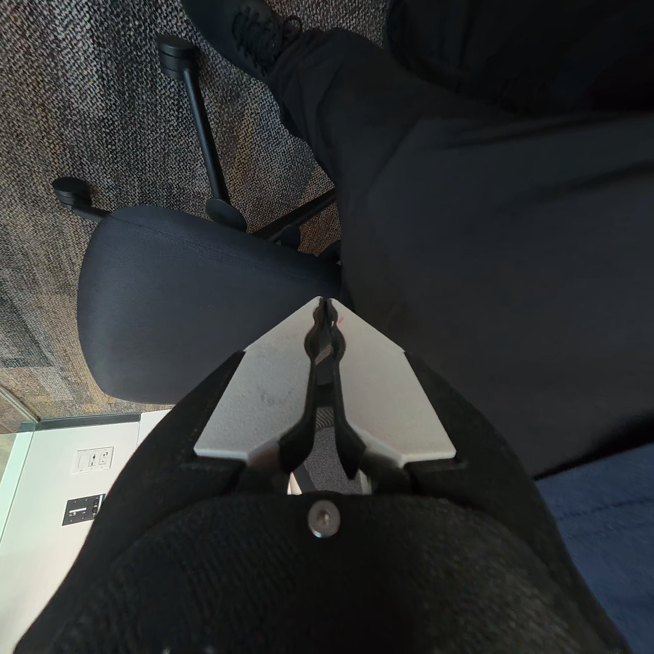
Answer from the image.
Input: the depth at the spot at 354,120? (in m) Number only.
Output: 0.270
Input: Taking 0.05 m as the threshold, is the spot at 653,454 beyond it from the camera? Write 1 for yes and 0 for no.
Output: 1
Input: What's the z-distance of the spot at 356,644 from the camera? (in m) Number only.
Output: 0.037
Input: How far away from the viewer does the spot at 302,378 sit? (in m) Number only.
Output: 0.085
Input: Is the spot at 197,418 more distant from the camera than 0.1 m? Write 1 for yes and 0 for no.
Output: 0
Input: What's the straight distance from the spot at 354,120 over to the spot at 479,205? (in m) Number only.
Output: 0.179
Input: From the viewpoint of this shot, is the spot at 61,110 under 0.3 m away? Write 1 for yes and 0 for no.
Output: 0
